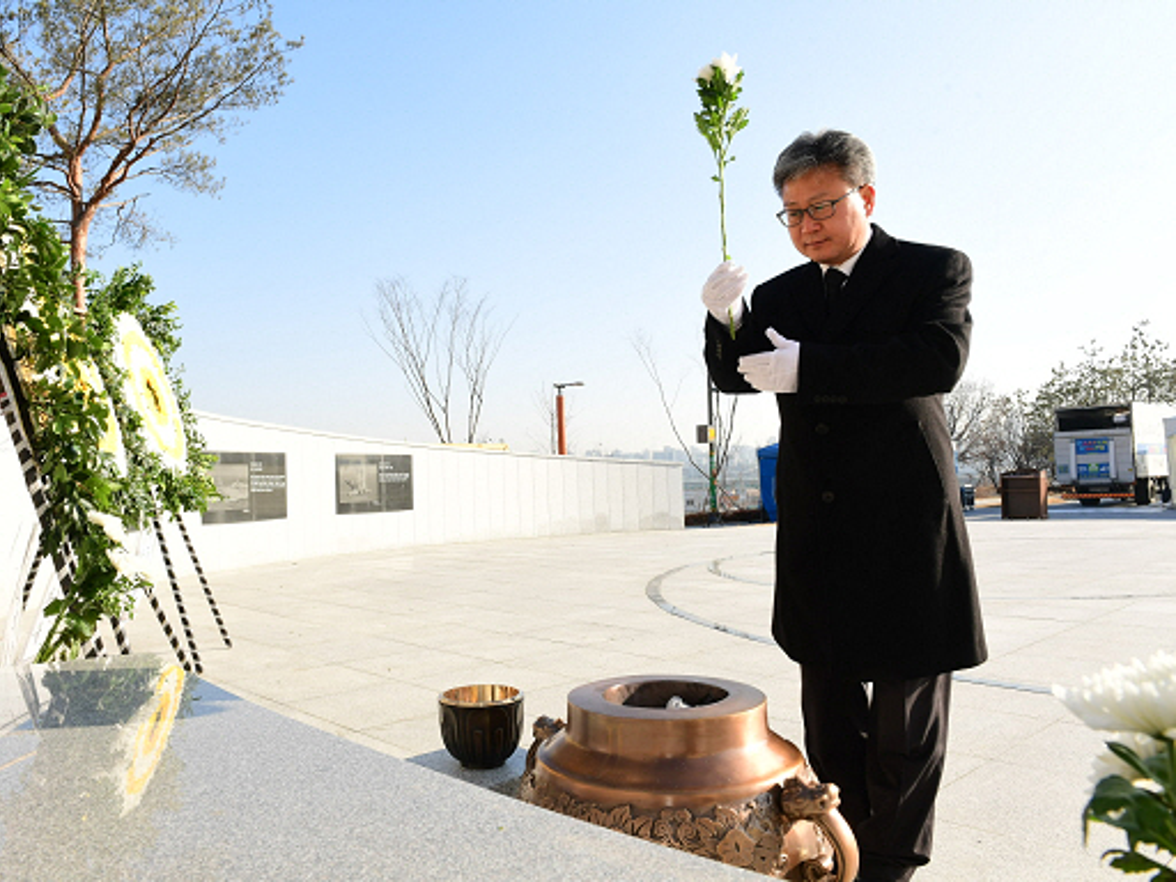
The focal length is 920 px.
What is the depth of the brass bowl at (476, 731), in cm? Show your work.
Edges: (439, 724), (523, 724)
Physical size ≈ 26.8 cm
Size in the image = 523 - 439 = 84 px
Depth = focal length · physical size / size in the image = 920 · 26.8 / 84 = 293.5 cm
